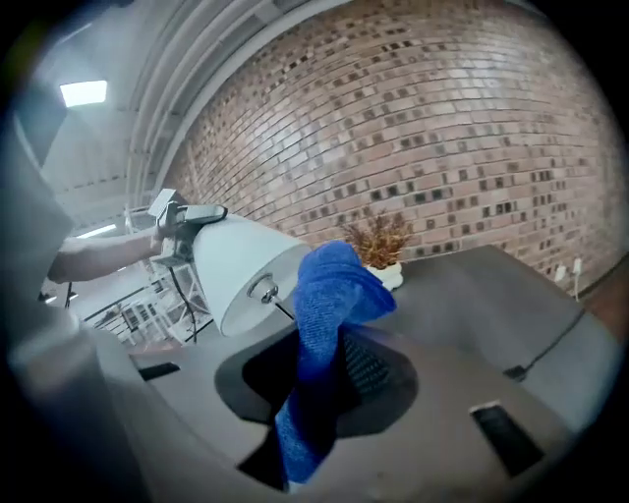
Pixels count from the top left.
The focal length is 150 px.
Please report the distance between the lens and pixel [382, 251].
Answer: 14.8 in
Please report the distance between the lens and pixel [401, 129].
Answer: 19.0 in
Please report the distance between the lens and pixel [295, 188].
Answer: 30.6 in
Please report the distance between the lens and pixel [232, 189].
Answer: 38.2 in
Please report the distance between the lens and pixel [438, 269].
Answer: 16.9 in
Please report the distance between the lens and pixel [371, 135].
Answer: 21.4 in
